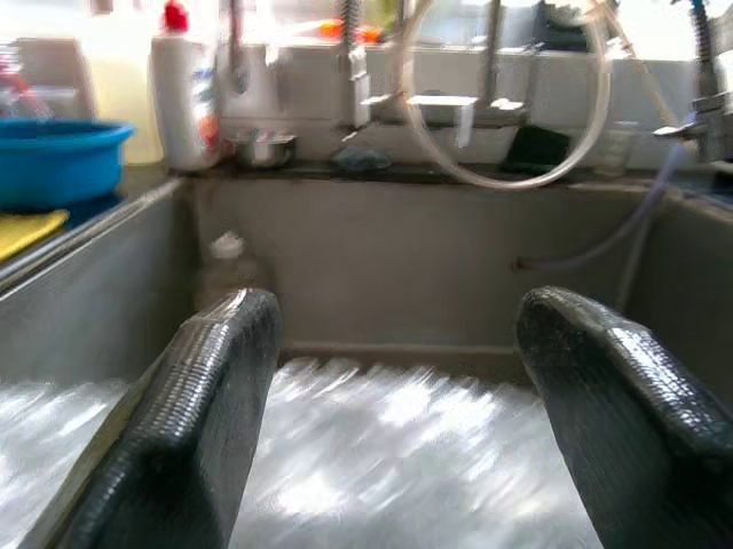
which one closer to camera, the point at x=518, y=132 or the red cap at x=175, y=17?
red cap at x=175, y=17
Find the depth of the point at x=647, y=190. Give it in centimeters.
51.0
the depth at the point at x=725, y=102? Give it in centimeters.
35.4
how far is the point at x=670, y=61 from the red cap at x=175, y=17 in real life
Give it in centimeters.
54.1
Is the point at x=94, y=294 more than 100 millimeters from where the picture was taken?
yes
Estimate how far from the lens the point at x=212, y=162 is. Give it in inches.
20.0
